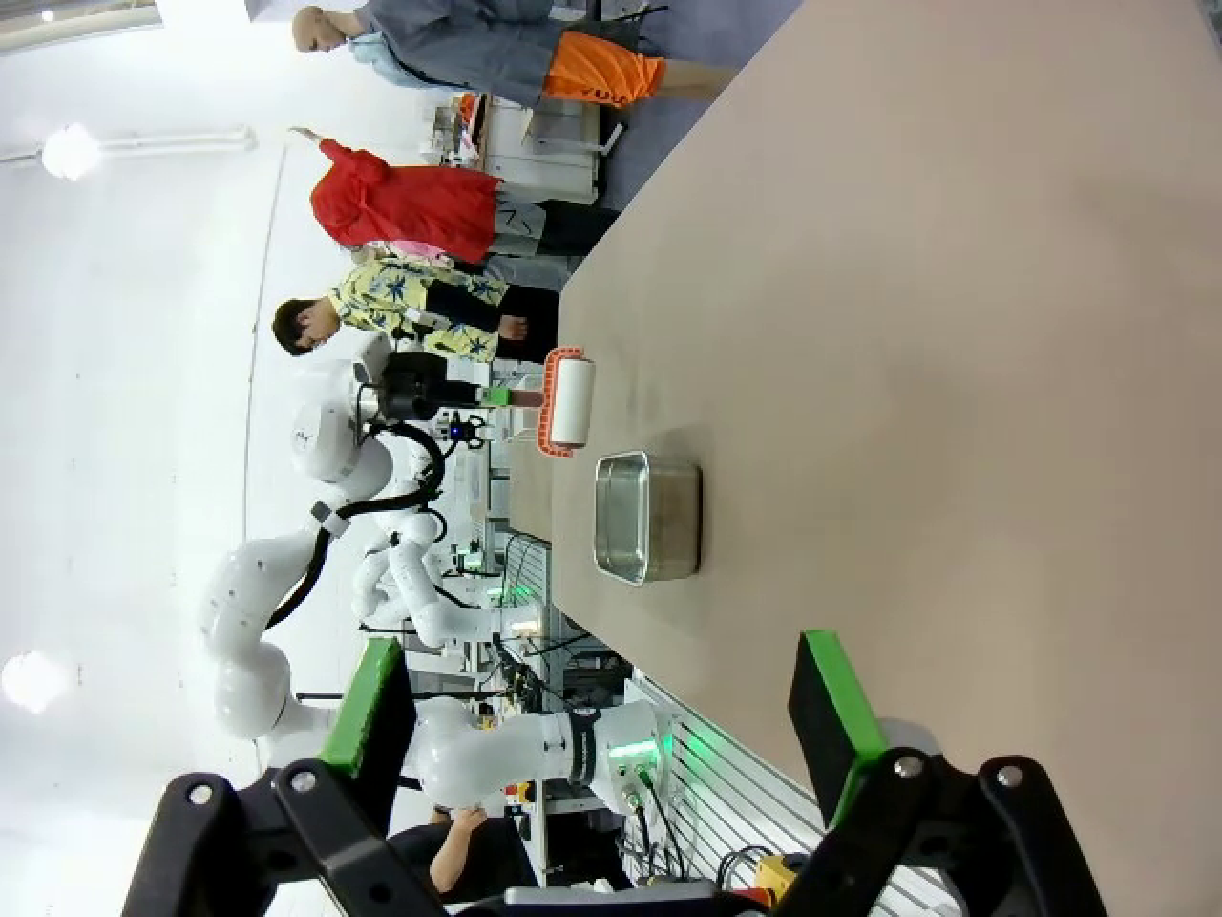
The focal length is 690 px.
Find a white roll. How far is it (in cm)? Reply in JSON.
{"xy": [575, 373], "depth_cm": 81.1}
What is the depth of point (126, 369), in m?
4.032
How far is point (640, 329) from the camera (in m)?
0.823
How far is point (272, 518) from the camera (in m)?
4.514
